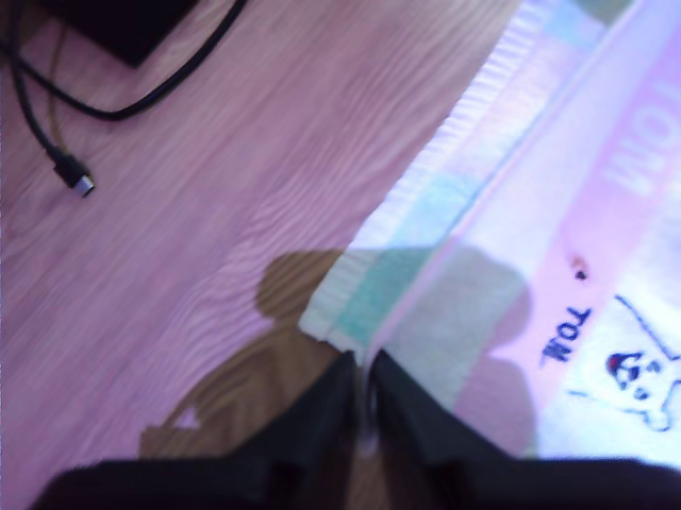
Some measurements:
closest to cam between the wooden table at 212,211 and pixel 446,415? pixel 446,415
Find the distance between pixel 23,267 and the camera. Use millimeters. around 235 millimeters
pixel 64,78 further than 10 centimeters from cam yes
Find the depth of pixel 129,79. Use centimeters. around 25.9 centimeters
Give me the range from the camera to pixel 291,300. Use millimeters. around 192 millimeters
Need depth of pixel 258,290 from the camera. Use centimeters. around 19.7 centimeters
